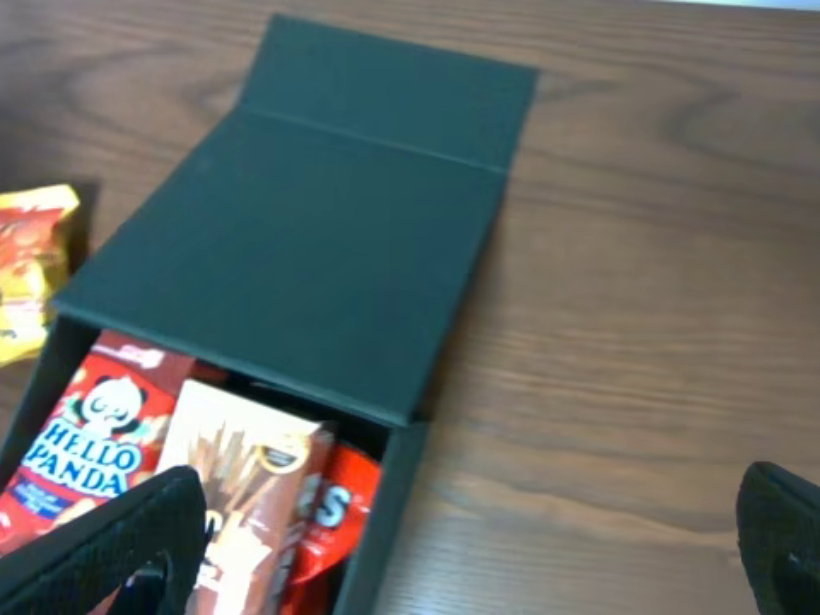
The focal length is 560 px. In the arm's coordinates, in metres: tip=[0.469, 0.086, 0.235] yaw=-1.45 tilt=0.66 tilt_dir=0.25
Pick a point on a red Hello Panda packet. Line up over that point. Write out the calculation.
Red Hello Panda packet: pixel (94, 453)
Spot straight below the gripper: (504, 452)
Gap right in the picture ~ -0.204 m
Gap up in the picture ~ 0.000 m
Picture right, in the arm's axes = (cos(yaw), sin(yaw)) = (cos(-1.45), sin(-1.45)) = (0.121, -0.993)
Picture up, in the arm's axes = (-sin(yaw), cos(yaw)) = (0.993, 0.121)
Move = gap right * picture right + gap up * picture up = -0.204 * (0.121, -0.993) + 0.000 * (0.993, 0.121) = (-0.025, 0.203) m
Target = tip + move = (0.469, 0.086) + (-0.025, 0.203) = (0.444, 0.289) m
Distance to move = sqrt((-0.025)**2 + 0.203**2) = 0.205 m
Lined up to begin with (within 0.02 m)? 0.205 >= 0.02, so no
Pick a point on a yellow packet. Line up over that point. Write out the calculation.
Yellow packet: pixel (17, 219)
Spot straight below the gripper: (504, 452)
Gap right in the picture ~ -0.315 m
Gap up in the picture ~ 0.144 m
Picture right, in the arm's axes = (cos(yaw), sin(yaw)) = (cos(-1.45), sin(-1.45)) = (0.121, -0.993)
Picture up, in the arm's axes = (-sin(yaw), cos(yaw)) = (0.993, 0.121)
Move = gap right * picture right + gap up * picture up = -0.315 * (0.121, -0.993) + 0.144 * (0.993, 0.121) = (0.105, 0.330) m
Target = tip + move = (0.469, 0.086) + (0.105, 0.330) = (0.574, 0.416) m
Distance to move = sqrt(0.105**2 + 0.330**2) = 0.346 m
Lined up to begin with (within 0.02 m)? 0.346 >= 0.02, so no
